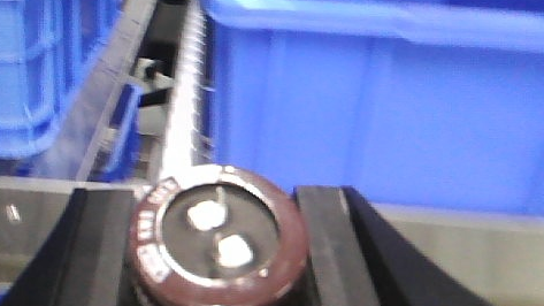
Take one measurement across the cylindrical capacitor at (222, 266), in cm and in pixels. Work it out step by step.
Real span ≈ 2.6 cm
Endpoints: (133, 266), (304, 266)
Span in the image = 304 - 133 = 171 px
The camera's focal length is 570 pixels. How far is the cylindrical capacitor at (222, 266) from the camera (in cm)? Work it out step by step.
Depth = focal length * real span / span in the image = 570 * 2.6 / 171 = 8.7 cm
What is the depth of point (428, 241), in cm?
41.8
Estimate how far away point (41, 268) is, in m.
0.085
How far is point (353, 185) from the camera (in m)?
0.404
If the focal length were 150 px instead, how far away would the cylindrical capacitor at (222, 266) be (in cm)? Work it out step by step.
Depth = focal length * real span / span in the image = 150 * 2.6 / 171 = 2.3 cm
